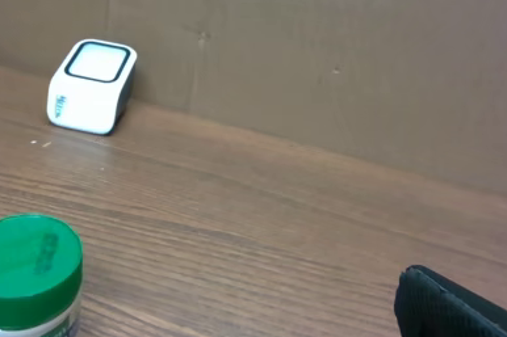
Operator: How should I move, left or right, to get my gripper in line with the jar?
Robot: My answer: left.
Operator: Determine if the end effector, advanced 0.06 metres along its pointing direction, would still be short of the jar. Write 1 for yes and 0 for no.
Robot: 1
